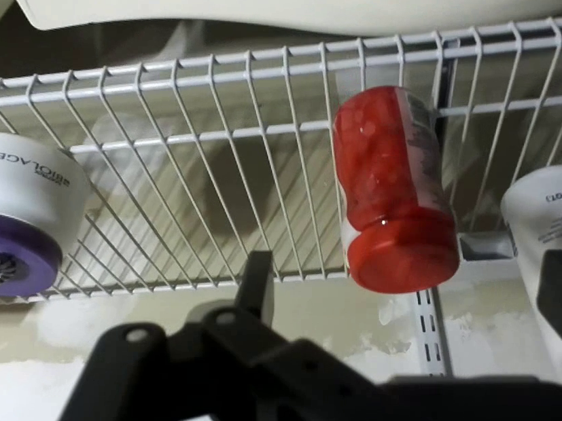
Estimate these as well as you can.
<question>I need to know which is nearer the camera, the surface at x=145, y=346 or the surface at x=465, y=264. Reply in plain English.</question>
<answer>Between the surface at x=145, y=346 and the surface at x=465, y=264, the lens is nearest to the surface at x=145, y=346.</answer>
<question>Say the depth of the surface at x=510, y=295. A rough figure will do. Reply in plain English.</question>
<answer>The distance from the camera to the surface at x=510, y=295 is 538 millimeters.</answer>
<question>what is distance of the surface at x=255, y=355 to the camera
A rough figure will do. Reply in plain English.</question>
<answer>The camera sees the surface at x=255, y=355 at a depth of 99 millimeters.</answer>
<question>Does the camera see the surface at x=522, y=412 at a greater distance than the surface at x=275, y=199?</question>
<answer>No.</answer>
<question>Depth estimate for the surface at x=238, y=362, please. A rough figure will do. Reply in plain English.</question>
<answer>The image puts the surface at x=238, y=362 at a depth of 101 millimeters.</answer>
<question>In three-dimensional space, how far apart are the surface at x=465, y=264 and the surface at x=522, y=412? A rough figure will do. Reply in plain English.</question>
<answer>Straight-line distance, the surface at x=465, y=264 to the surface at x=522, y=412: 419 millimeters.</answer>
